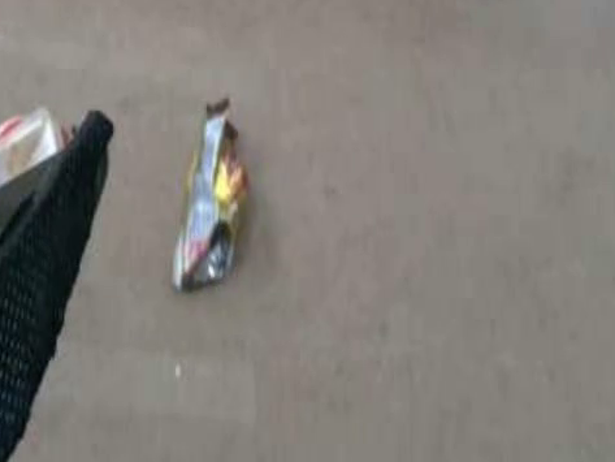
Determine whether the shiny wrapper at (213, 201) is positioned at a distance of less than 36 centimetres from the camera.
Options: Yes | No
No
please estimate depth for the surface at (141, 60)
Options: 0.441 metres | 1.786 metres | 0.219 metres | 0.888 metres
0.888 metres
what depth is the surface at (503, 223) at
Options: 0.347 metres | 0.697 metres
0.697 metres
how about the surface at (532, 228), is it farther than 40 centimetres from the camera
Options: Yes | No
Yes
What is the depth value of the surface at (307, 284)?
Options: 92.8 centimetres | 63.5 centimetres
63.5 centimetres
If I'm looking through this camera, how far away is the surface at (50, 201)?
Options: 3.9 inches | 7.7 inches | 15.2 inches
3.9 inches
